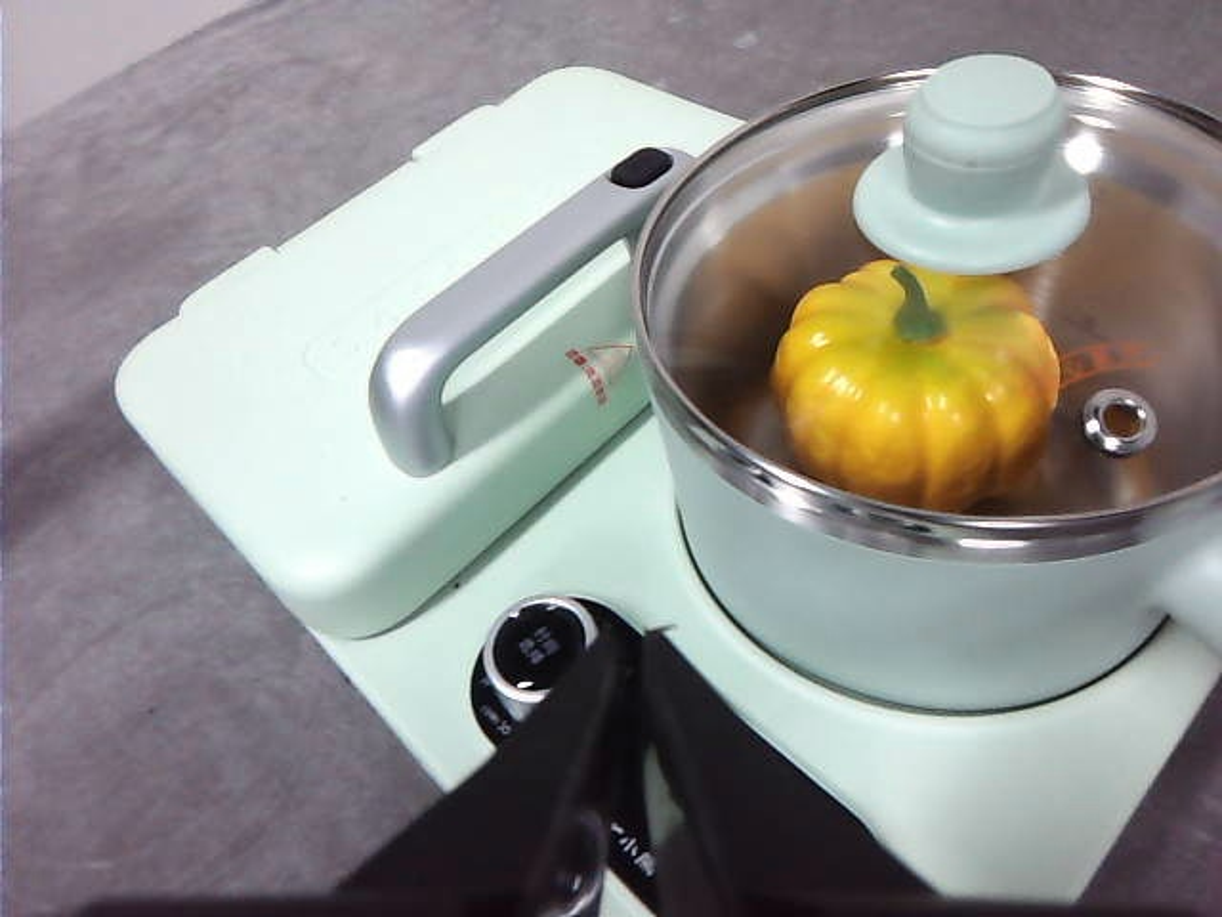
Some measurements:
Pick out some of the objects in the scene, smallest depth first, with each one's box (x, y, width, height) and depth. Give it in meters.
1. glass pot lid: [636, 73, 586, 464], 0.236 m
2. yellow pumpkin: [771, 260, 289, 252], 0.240 m

